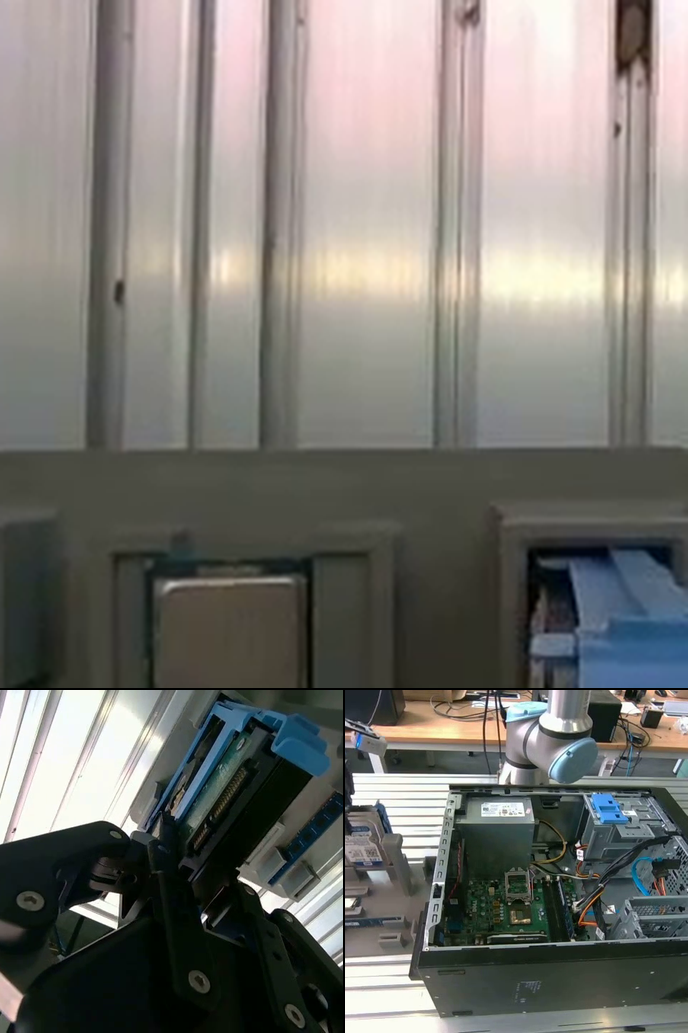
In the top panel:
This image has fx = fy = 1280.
viewer distance to pixel (x=251, y=523): 28.5 centimetres.
pixel (x=1, y=20) depth (from camera): 31.5 centimetres.
pixel (x=420, y=62) observed depth: 29.9 centimetres.
d(the processor chip near (x=229, y=645), pixel (x=1, y=155)): 12.6 centimetres.
distance between pixel (x=312, y=292) and pixel (x=251, y=523): 5.4 centimetres.
viewer distance to the processor chip near (x=229, y=645): 27.6 centimetres.
pixel (x=257, y=270) depth value: 30.0 centimetres.
distance between pixel (x=1, y=20) and pixel (x=257, y=270): 8.4 centimetres.
